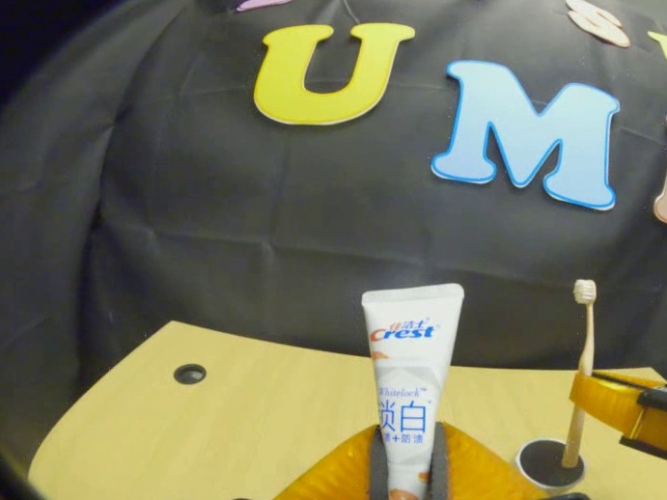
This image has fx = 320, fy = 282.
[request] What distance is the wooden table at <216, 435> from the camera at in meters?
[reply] 0.348 m or so.
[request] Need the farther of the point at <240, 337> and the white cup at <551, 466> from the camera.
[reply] The more distant is the point at <240, 337>.
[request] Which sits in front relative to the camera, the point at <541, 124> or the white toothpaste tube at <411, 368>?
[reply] It's the white toothpaste tube at <411, 368>.
